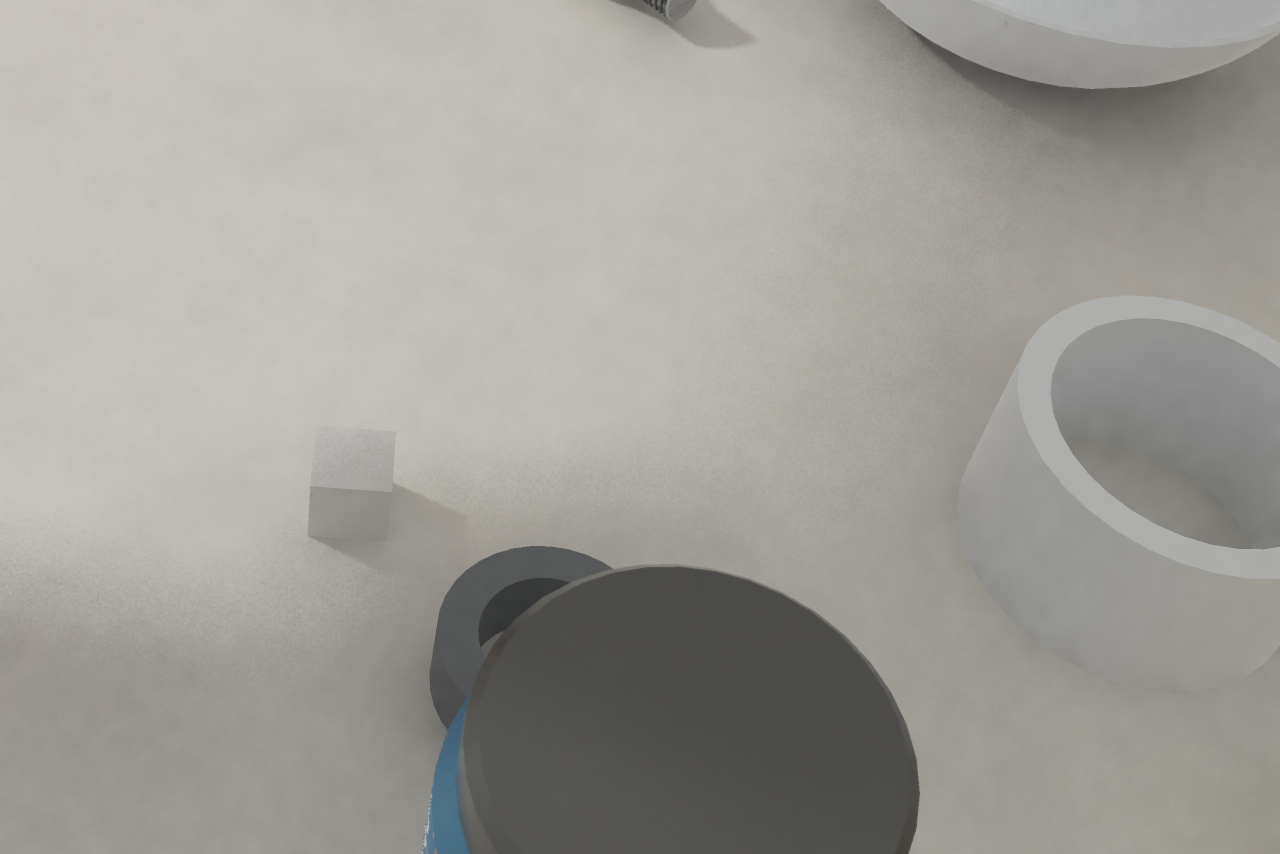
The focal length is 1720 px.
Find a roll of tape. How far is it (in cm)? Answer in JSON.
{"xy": [1103, 552], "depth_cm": 40.4}
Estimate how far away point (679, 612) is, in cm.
26.3
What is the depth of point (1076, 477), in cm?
40.8
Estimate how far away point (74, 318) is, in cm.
44.9
